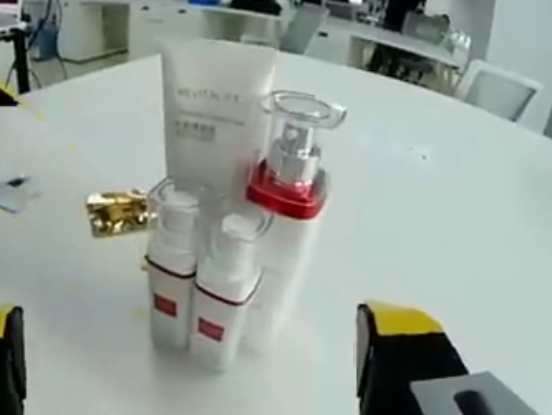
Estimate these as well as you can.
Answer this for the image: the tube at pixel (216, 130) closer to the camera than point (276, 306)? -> Yes
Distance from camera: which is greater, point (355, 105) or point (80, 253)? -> I'd go with point (355, 105).
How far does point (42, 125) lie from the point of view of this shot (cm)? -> It's about 43.4 cm away.
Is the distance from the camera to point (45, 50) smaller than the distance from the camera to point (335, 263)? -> No
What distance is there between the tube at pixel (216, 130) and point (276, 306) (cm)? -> About 10.6 cm apart.
